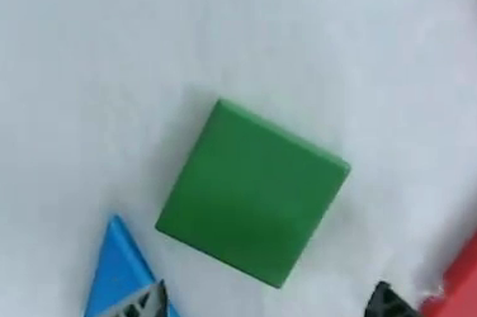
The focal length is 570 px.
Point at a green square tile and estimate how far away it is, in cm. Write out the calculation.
Location: (251, 194)
Edge pixels: (185, 161), (316, 228)
Apparent span = sqrt((316 - 185)**2 + (228 - 161)**2) = 147 px
True span ~ 3.6 cm
Distance = focal length * true span / apparent span = 570 * 3.6 / 147 = 14.0 cm
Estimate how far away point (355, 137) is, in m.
0.14
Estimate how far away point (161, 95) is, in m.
0.14
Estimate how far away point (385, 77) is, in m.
0.14
